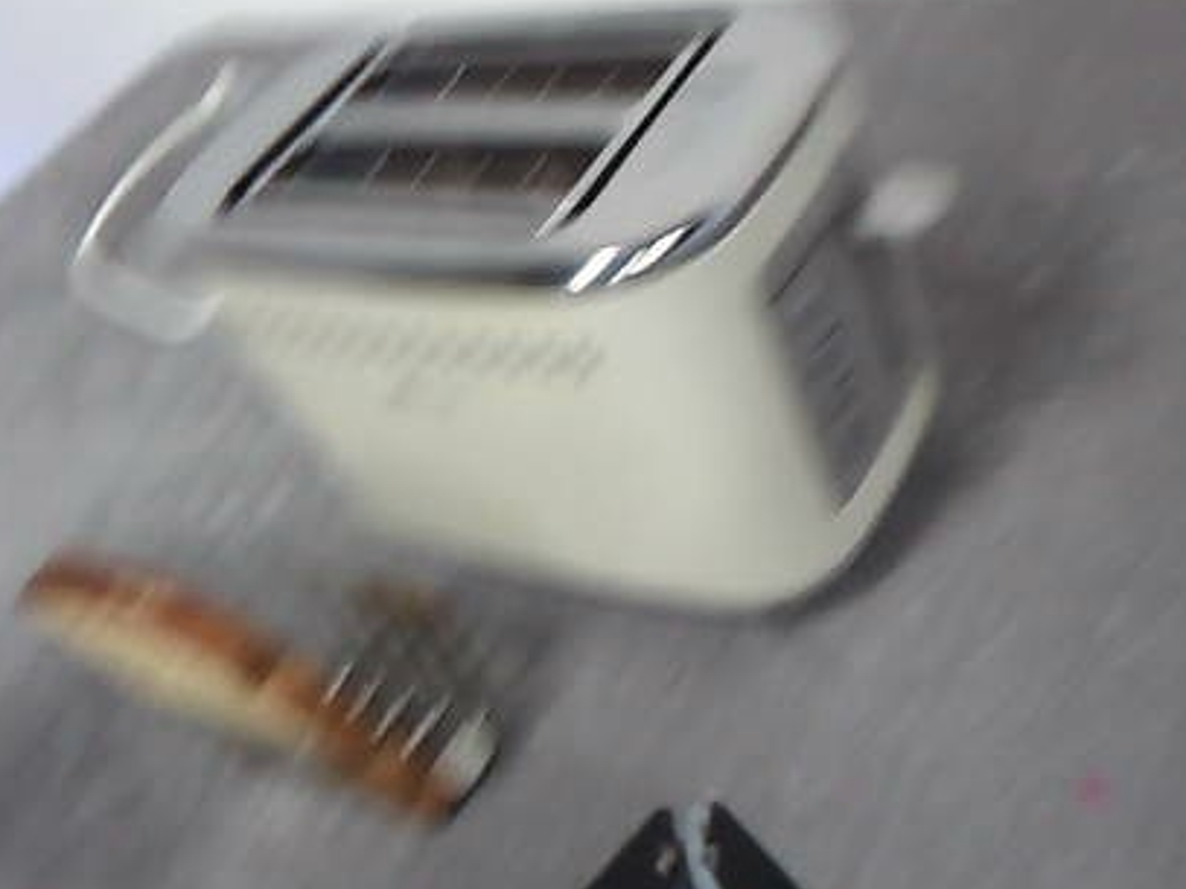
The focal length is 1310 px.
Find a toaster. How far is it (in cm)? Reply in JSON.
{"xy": [566, 272], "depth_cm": 37.8}
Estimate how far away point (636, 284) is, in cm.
37.4
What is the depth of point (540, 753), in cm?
49.6
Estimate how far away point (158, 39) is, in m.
1.176
